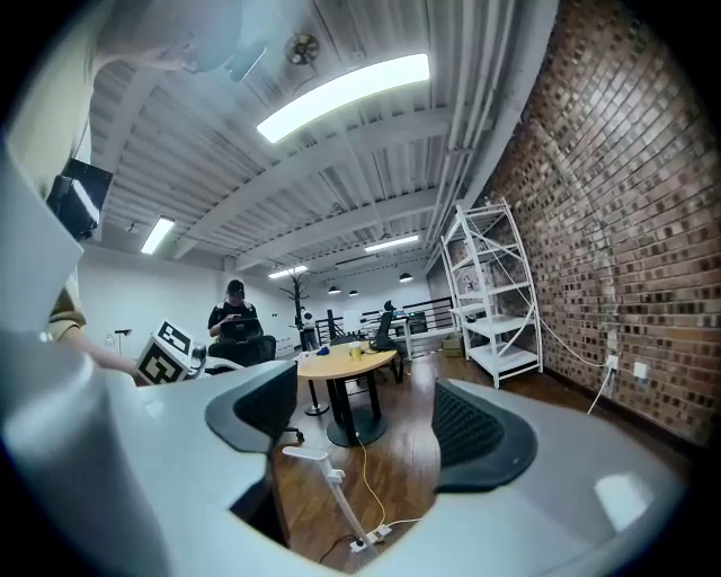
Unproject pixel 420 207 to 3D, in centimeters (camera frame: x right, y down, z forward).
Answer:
(105.0, -131.7, 279.4)

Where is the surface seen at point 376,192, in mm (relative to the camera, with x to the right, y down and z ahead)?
(263, -1535, 2702)

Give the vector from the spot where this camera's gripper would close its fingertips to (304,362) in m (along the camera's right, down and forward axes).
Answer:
(-0.474, 0.627, 1.227)

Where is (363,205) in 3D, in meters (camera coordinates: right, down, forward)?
(0.036, -1.441, 3.049)

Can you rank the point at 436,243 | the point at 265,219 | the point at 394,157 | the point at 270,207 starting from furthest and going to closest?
the point at 436,243
the point at 265,219
the point at 270,207
the point at 394,157

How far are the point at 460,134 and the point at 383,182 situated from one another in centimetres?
133.9

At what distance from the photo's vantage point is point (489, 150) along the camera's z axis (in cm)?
138.4

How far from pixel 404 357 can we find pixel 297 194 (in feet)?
11.123

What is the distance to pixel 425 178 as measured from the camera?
8.123ft

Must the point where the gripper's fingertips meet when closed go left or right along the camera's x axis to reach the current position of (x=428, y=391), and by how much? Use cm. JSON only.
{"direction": "right", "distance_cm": 77.4}

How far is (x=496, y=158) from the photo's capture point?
1.339m

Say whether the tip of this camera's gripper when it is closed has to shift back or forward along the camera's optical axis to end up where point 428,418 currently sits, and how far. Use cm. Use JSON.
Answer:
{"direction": "forward", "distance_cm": 111.4}

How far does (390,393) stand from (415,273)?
3280 mm

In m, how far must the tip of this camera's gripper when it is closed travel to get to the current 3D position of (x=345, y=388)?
1.293

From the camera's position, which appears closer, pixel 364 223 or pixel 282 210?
pixel 282 210

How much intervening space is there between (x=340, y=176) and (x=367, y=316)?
3.426 meters

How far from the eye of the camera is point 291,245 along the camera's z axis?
3.503 meters

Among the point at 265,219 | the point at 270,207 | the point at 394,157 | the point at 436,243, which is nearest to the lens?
the point at 394,157

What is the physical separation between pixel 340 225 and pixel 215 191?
2.166 meters

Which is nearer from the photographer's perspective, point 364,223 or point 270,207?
point 270,207

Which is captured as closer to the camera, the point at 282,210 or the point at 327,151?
the point at 327,151

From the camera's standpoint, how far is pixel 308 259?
4.918 metres

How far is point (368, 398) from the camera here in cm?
177.9

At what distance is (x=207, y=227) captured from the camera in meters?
2.153

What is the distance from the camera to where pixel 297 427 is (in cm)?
132.7

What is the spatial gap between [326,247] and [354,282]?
1.231m

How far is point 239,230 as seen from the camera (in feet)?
9.484
